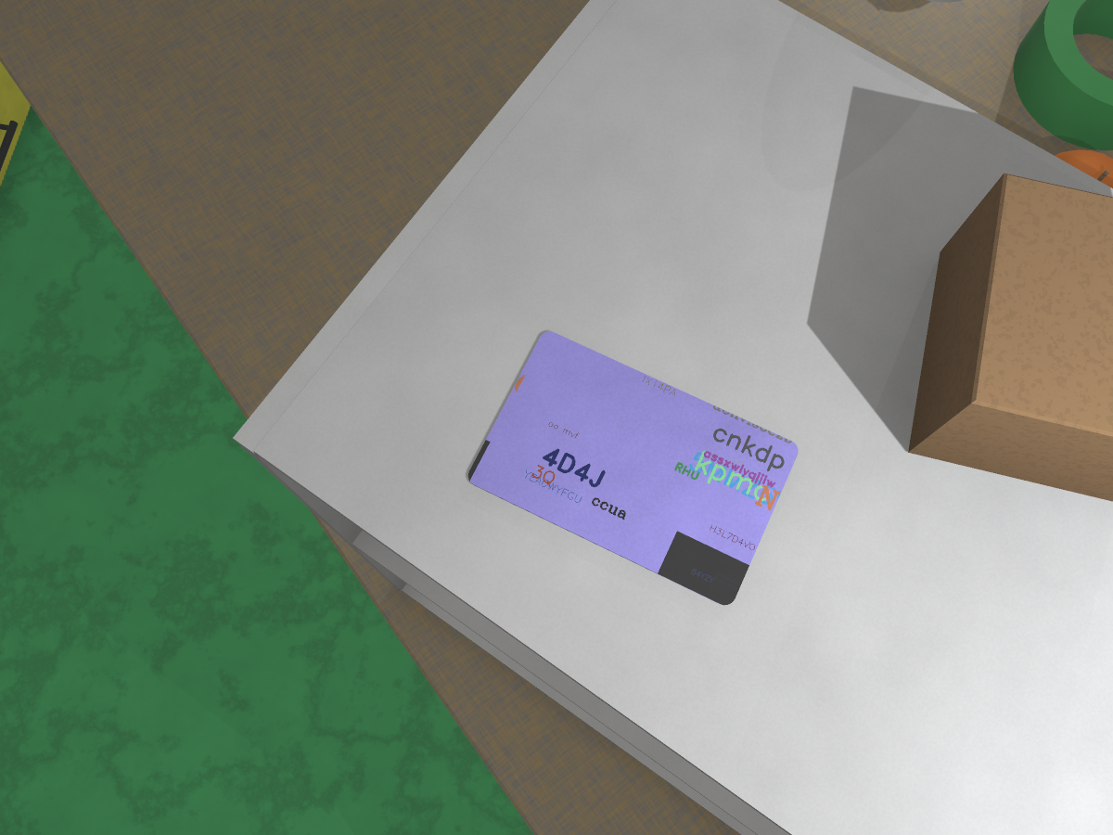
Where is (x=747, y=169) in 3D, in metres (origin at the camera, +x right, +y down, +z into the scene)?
(0.062, -0.081, 0.339)

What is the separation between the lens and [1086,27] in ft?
2.416

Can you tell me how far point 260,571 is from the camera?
55.38 inches

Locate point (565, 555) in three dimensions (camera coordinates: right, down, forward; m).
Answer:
(0.003, 0.040, 0.302)

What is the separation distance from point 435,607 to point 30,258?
47.89 inches

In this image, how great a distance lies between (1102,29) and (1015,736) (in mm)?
635

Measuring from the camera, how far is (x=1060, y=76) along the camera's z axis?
682mm

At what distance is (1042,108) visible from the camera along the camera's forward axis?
0.711 metres

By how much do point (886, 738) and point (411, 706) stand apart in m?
1.143

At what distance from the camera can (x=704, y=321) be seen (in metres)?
0.323

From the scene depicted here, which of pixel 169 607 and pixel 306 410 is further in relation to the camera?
pixel 169 607

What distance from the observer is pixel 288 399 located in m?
0.315

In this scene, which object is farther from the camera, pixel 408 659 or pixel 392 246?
pixel 408 659

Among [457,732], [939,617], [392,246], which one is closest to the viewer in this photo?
[939,617]

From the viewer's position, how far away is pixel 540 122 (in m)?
0.344

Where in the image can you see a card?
(635,467)

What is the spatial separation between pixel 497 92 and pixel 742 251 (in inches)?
17.55

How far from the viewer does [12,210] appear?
1.562 m
